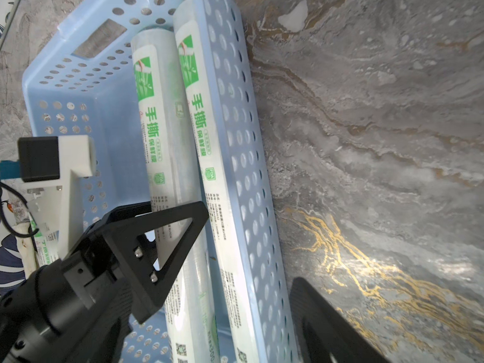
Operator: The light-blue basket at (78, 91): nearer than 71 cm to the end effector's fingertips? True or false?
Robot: True.
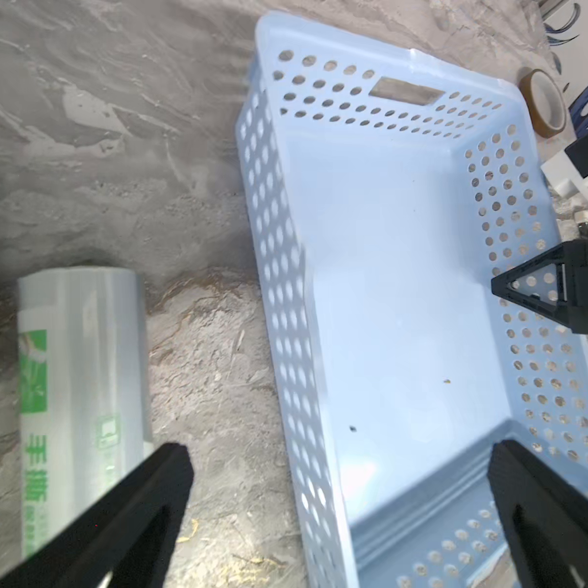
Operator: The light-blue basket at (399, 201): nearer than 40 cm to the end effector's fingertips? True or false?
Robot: True.
